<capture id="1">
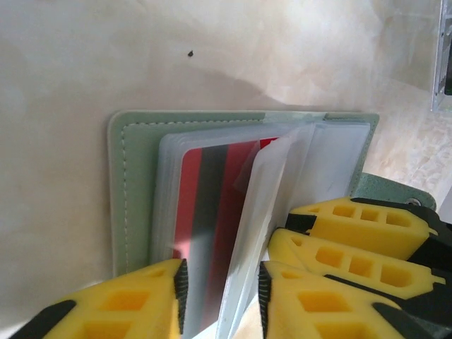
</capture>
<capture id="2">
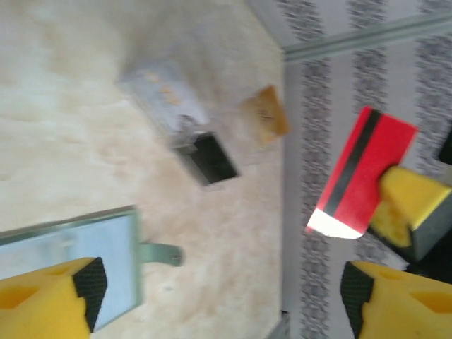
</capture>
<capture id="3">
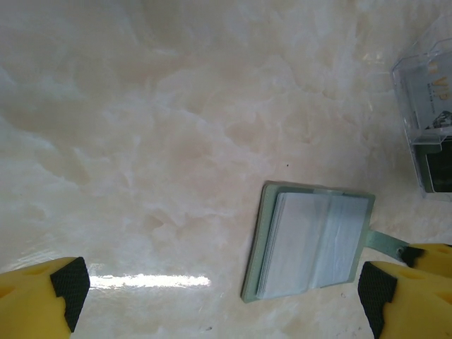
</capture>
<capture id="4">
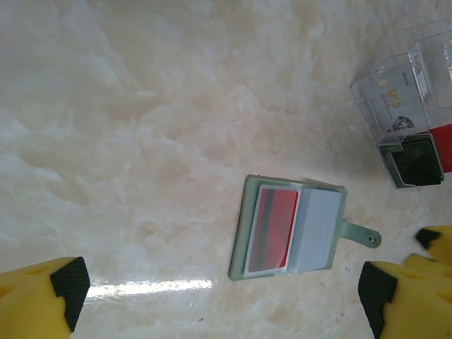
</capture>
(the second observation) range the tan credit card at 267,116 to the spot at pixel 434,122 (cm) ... 48
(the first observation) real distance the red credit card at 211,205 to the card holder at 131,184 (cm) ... 3
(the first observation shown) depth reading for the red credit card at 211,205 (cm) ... 9
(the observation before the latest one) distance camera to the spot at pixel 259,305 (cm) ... 25
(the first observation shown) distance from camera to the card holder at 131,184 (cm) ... 8
